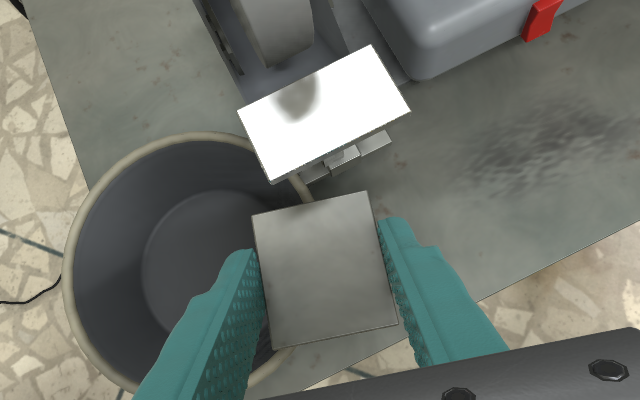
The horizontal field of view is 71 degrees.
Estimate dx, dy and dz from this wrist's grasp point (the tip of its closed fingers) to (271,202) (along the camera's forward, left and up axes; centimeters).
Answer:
(8.2, 2.9, 2.3)

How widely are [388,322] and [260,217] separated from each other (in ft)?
0.22

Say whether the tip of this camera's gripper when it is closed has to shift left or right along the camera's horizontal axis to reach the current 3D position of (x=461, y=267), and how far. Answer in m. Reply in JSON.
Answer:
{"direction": "right", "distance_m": 0.079}

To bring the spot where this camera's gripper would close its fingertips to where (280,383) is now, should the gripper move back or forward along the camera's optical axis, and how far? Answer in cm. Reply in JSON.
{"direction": "forward", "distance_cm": 6.6}

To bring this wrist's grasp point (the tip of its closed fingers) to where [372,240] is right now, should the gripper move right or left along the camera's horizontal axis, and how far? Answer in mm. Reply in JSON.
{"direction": "right", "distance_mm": 20}

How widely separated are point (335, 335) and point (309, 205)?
52 millimetres

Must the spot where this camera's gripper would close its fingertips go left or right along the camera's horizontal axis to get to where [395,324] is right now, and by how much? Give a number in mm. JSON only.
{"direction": "right", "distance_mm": 28}

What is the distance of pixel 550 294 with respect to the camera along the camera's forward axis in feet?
2.99

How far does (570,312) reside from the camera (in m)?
0.90

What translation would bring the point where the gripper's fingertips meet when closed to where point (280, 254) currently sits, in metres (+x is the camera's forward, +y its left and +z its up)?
(-0.002, 0.016, 0.003)

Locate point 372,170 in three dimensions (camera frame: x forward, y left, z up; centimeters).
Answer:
(27.3, -3.2, 1.8)

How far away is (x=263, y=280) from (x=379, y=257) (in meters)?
0.05

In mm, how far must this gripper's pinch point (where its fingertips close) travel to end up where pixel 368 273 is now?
20

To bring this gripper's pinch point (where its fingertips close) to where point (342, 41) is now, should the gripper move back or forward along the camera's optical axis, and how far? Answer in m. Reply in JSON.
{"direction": "forward", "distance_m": 0.021}

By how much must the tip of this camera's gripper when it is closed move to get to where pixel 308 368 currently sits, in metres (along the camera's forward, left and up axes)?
(0.066, 0.007, -0.069)

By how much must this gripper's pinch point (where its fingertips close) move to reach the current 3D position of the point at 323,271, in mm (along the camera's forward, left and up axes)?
(-6, -1, -4)

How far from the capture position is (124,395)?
0.95 m

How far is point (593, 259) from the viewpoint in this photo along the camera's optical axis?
36.19 inches

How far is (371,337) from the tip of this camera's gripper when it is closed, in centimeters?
8.9

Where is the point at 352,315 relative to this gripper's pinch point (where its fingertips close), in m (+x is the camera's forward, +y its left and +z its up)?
(-0.011, -0.012, -0.020)
